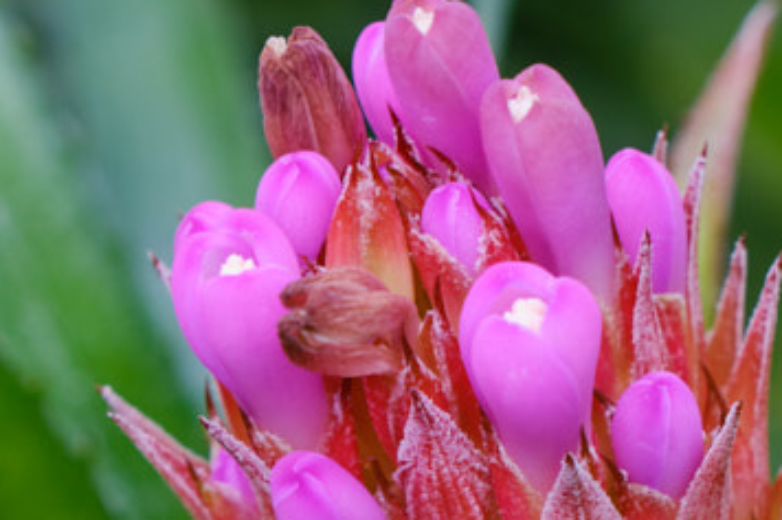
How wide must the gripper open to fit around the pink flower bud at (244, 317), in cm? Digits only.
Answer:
1.1
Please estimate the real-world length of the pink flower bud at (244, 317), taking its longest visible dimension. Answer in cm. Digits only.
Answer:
2.2
